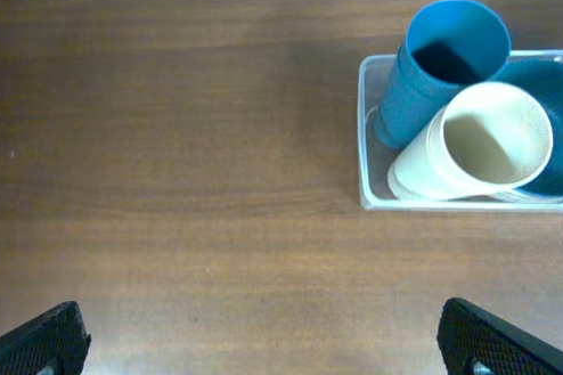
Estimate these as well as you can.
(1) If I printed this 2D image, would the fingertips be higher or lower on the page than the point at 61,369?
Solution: The fingertips are higher in the 2D image.
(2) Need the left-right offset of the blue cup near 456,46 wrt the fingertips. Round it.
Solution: 20 centimeters right, roughly.
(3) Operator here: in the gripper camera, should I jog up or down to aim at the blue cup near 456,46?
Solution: Move up in the image.
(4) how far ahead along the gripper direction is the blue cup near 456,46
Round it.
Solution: 34 centimeters in the pointing direction.
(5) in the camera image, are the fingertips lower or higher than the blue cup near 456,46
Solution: The fingertips are lower in the camera image.
